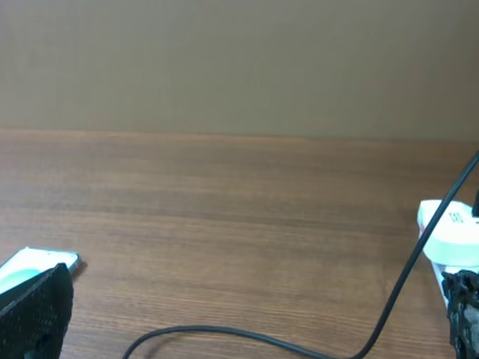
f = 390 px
Prompt: Find the left/right offset of the phone near (32, 261) relative to the tips of the gripper.
Response: Left 22.1 centimetres

Prompt: How far ahead of the fingertips is the phone near (32, 261), measured along the gripper's pointing direction?
Response: ~21.9 centimetres

